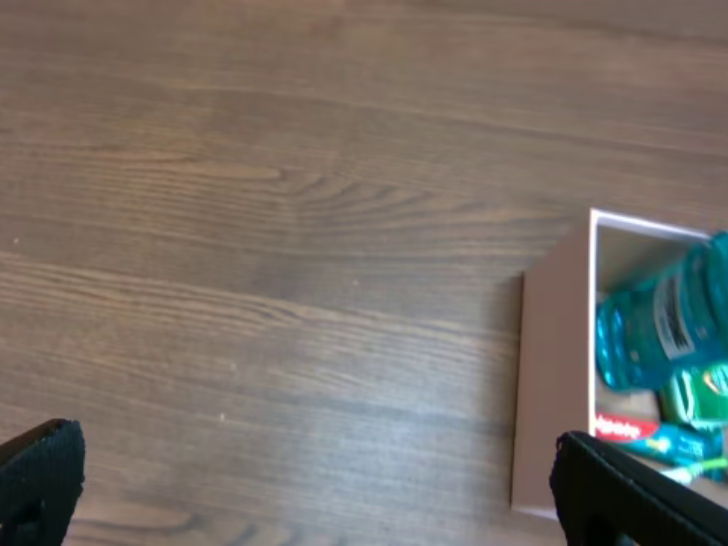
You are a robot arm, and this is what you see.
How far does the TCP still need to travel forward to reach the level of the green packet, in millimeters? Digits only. 202
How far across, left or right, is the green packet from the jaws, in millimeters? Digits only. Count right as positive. 279
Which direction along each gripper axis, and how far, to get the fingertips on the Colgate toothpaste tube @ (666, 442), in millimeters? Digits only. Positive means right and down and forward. 249, 186, 187
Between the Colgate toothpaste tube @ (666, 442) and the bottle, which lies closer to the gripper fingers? bottle
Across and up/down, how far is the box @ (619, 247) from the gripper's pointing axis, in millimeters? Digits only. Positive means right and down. 213, 62
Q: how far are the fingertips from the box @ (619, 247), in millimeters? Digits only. 331
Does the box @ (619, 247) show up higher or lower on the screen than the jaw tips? higher
